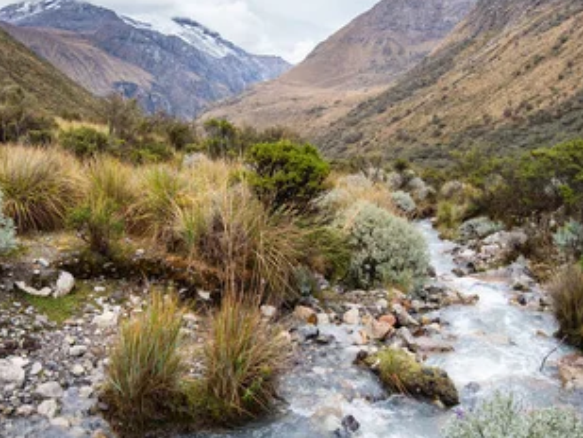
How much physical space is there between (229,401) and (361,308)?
301 cm

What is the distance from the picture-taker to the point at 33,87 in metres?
52.6

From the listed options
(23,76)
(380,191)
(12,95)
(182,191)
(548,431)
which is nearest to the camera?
(548,431)

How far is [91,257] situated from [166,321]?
2497mm

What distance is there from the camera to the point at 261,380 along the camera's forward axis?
4430mm

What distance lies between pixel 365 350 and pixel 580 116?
63633 mm

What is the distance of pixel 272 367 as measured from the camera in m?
4.62

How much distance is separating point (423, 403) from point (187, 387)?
7.58ft

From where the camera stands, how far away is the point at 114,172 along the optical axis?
7.44 metres

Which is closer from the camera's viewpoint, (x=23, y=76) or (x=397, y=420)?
(x=397, y=420)

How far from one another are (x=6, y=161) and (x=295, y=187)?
4505 millimetres

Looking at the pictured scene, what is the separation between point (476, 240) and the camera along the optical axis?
42.4 ft

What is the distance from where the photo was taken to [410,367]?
5128 mm

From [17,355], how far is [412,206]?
50.6 feet

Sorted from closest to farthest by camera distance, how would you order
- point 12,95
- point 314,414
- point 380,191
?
point 314,414 < point 380,191 < point 12,95

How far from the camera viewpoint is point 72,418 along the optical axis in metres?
3.92

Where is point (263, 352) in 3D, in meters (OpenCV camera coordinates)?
(-0.28, 1.19, 4.52)

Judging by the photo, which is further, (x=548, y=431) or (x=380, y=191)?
(x=380, y=191)

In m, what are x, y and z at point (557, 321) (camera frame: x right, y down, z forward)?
(3.56, 1.33, 6.83)

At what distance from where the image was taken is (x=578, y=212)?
412 inches

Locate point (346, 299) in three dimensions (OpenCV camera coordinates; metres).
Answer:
(0.77, 1.12, 7.16)

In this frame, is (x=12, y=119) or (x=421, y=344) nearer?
(x=421, y=344)

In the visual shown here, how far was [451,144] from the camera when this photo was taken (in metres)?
69.5
